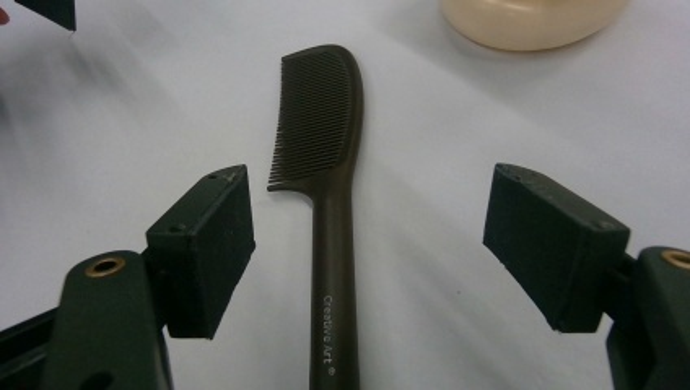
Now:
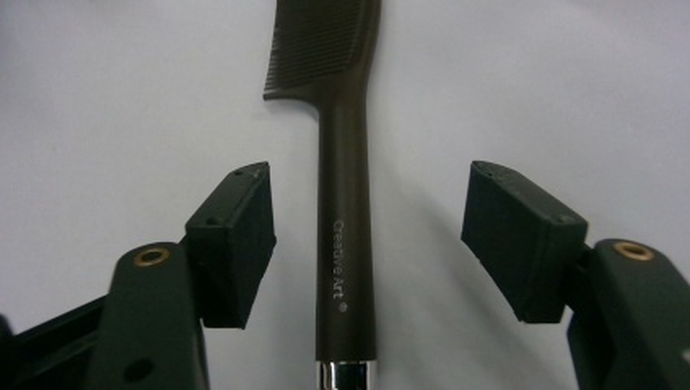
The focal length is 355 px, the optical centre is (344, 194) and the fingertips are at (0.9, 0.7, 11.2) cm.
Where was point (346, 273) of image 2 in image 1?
[334, 341]
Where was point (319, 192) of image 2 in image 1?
[313, 270]
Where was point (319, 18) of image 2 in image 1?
[314, 123]
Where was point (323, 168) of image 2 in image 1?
[315, 249]
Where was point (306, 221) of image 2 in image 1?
[303, 294]
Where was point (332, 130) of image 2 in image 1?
[323, 218]
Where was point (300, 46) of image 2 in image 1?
[298, 146]
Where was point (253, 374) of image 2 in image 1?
out of view
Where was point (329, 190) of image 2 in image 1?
[320, 269]
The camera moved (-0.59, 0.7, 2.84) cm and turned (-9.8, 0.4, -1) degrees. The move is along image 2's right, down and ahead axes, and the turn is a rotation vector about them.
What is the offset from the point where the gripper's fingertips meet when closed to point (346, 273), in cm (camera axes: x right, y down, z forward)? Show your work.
Match in image 1: (334, 341)
Lens distortion: small
With the camera's turn undone = (334, 341) rotated by (9.8, -0.4, 1) degrees = (330, 274)
Parallax in x = 330 - 346 = -16 px
Pixels from centre = 330 - 344 = -14 px
Depth = (focal length * move right - pixels from centre * move ahead) / parallax = (355 * (-0.59) - (-14) * 2.84) / (-16) = (-209.45 - (-39.76)) / (-16) = -169.69 / (-16) = 10.6 cm
Right of the camera = (x - centre x) * depth / focal length = (346 - 344) * 10.6 / 355 = 0.1 cm
Down from the camera = (y - centre y) * depth / focal length = (273 - 194) * 10.6 / 355 = 2.4 cm
From the fingertips = (right, down, depth) - fingertips = (0.1, 2.4, 10.6) - (0.9, 0.7, 11.2) = (-0.8, 1.7, -0.6) cm
Is that point where the fingertips would close? maybe
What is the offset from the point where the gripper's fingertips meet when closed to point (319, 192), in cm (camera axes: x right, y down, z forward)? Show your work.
Match in image 1: (313, 270)
Lens distortion: small
With the camera's turn undone = (313, 270) rotated by (9.8, -0.4, 1) degrees = (310, 208)
Parallax in y = 208 - 192 = 16 px
Pixels from centre = 208 - 194 = 14 px
Depth = (focal length * move down - pixels from centre * move ahead) / parallax = (355 * 0.7 - 14 * 2.84) / 16 = (248.5 - 39.76) / 16 = 208.74 / 16 = 13.0 cm
Right of the camera = (x - centre x) * depth / focal length = (319 - 344) * 13.0 / 355 = -0.9 cm
Down from the camera = (y - centre y) * depth / focal length = (192 - 194) * 13.0 / 355 = -0.1 cm
From the fingertips = (right, down, depth) - fingertips = (-0.9, -0.1, 13.0) - (0.9, 0.7, 11.2) = (-1.8, -0.8, 1.8) cm
Is that point where the fingertips would close? no
